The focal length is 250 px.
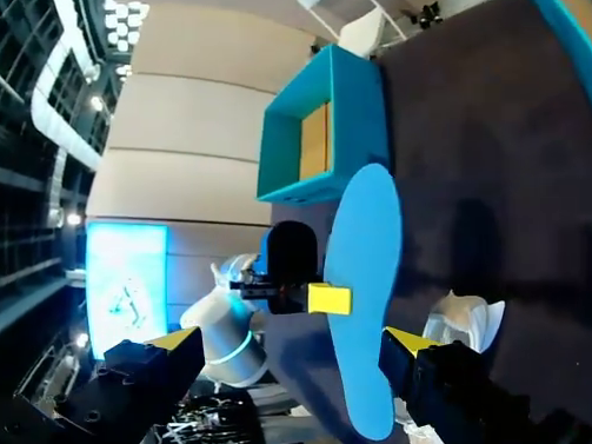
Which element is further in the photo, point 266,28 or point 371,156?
point 266,28

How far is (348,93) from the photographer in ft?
1.35

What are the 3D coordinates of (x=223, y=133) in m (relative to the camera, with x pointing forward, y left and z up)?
(2.159, 0.677, 0.838)

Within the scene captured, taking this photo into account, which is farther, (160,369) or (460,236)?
(460,236)

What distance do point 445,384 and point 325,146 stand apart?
0.65m

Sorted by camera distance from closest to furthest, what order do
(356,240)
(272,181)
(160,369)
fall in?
(160,369) < (356,240) < (272,181)

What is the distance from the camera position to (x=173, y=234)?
1715 mm

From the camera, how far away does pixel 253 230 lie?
205.7cm

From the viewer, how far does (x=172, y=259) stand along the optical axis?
1689mm

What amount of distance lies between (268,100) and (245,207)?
1206 mm

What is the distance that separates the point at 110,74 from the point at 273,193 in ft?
19.87

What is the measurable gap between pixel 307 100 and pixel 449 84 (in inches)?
16.27

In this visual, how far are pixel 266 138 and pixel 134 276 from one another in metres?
1.43

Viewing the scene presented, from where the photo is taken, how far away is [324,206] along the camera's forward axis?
649 millimetres

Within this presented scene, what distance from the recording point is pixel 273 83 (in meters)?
2.32

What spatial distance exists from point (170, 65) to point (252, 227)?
5.926 ft

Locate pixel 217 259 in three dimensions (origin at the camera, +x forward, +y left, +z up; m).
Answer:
(1.878, 0.624, -0.293)

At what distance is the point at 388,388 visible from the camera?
0.15m

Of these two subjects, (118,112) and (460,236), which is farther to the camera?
(118,112)

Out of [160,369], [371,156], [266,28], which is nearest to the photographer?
[160,369]

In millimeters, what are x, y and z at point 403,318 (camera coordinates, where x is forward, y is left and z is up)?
(392, -194, -170)

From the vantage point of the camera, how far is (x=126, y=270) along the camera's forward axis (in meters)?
1.43

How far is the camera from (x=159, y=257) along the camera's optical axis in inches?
61.98
